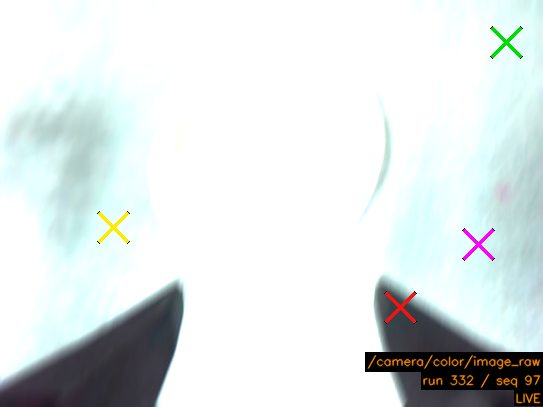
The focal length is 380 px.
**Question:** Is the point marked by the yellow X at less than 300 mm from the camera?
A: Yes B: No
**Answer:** B: No

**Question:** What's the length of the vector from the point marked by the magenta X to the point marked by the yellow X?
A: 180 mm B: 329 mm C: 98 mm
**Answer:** B: 329 mm

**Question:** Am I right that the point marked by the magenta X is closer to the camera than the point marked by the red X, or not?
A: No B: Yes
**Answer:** A: No

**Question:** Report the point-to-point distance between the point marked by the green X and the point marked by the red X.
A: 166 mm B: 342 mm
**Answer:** B: 342 mm

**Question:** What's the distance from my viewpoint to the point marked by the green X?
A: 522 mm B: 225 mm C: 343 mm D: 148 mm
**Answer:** C: 343 mm

